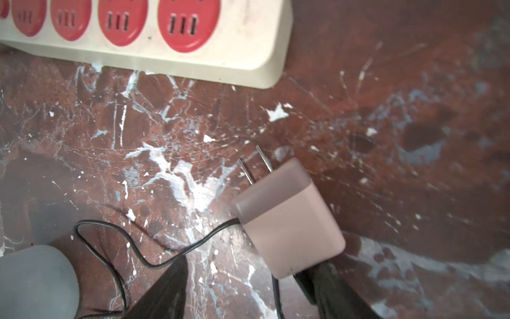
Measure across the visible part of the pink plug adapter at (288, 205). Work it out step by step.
Physical size ≈ 4.1 cm
Edges: (245, 231), (317, 188)
Apparent size = √((317 - 245)² + (231 - 188)²) = 84 px
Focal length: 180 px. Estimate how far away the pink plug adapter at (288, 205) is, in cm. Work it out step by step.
Distance = focal length · physical size / apparent size = 180 · 4.1 / 84 = 8.8 cm
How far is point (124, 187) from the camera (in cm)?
15.2
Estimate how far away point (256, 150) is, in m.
0.12
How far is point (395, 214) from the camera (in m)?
0.10
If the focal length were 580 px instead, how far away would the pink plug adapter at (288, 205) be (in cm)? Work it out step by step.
Distance = focal length · physical size / apparent size = 580 · 4.1 / 84 = 28.3 cm
